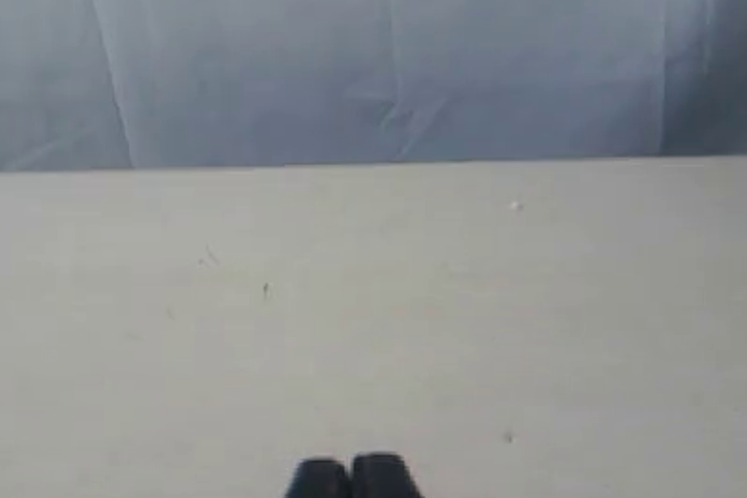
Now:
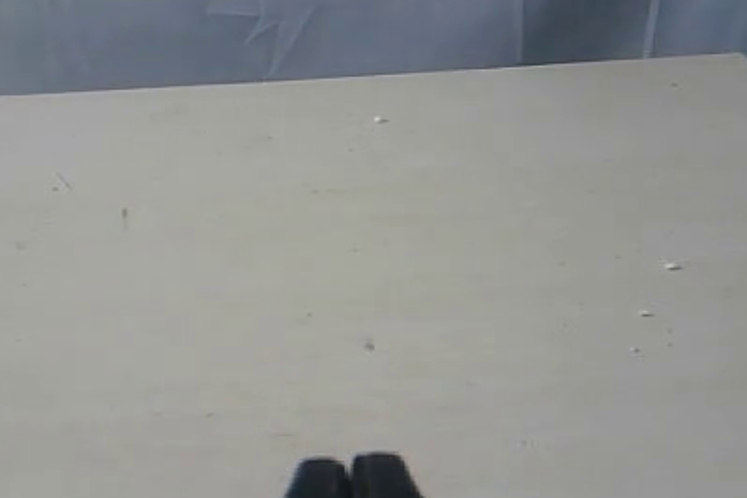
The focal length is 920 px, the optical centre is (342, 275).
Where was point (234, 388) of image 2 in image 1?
hidden
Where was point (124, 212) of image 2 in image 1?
[264, 287]
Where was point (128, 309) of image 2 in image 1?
[266, 384]
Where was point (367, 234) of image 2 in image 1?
[504, 322]
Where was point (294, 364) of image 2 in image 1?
[430, 450]
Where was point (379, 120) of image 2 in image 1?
[515, 208]
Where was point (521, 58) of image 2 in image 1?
[660, 150]
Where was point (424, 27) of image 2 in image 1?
[560, 116]
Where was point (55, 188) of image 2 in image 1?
[199, 260]
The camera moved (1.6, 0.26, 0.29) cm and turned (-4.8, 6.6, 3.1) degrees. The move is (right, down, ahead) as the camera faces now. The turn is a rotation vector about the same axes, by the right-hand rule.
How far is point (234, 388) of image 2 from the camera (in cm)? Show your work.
In image 1: hidden, so can't triangulate
Depth by eye ~ 39.8 cm
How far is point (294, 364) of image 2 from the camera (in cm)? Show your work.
In image 1: (430, 450)
Lens distortion: small
Corrected for the turn = (430, 450) rotated by (4.8, -6.6, -3.1) degrees = (330, 368)
Disparity in x = 330 - 294 = 36 px
Pixels from centre = 330 - 342 = -12 px
Depth = (focal length * move right - pixels from centre * move ahead) / disparity = (920 * 1.6 - (-12) * 0.29) / 36 = (1472 - (-3.48)) / 36 = 1475.48 / 36 = 41.0 cm
